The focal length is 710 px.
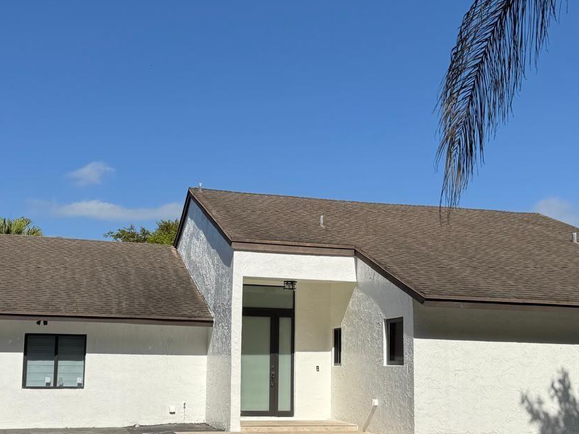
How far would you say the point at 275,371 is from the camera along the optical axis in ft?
53.3

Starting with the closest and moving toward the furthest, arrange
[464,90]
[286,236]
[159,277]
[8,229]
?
[464,90]
[286,236]
[159,277]
[8,229]

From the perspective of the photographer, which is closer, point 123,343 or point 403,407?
point 403,407

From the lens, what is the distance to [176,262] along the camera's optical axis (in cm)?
1997

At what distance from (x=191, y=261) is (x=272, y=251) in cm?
496

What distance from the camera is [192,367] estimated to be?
54.1 feet

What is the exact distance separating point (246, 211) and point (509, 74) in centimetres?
1383

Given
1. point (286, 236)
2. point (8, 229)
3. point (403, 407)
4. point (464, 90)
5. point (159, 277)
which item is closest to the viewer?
point (464, 90)

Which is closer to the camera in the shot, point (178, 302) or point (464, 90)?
point (464, 90)

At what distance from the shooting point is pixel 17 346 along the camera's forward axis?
15.4 metres

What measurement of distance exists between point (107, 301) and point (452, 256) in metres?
7.80

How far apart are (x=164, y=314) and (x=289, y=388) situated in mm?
3375

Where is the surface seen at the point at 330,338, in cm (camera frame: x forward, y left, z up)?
(1657, -97, -289)

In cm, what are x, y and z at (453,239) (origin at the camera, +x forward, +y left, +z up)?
(1744, -400, -57)

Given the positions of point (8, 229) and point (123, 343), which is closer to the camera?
point (123, 343)

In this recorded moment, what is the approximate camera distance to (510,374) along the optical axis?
1342 cm

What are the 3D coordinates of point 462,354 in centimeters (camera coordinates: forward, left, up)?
(1306, -321, -256)

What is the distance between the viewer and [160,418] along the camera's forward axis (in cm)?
1597

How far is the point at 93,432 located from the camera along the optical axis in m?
14.6

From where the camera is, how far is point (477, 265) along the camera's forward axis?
591 inches

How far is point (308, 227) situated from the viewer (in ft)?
54.2

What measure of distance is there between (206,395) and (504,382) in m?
6.78

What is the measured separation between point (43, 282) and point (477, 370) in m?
10.1
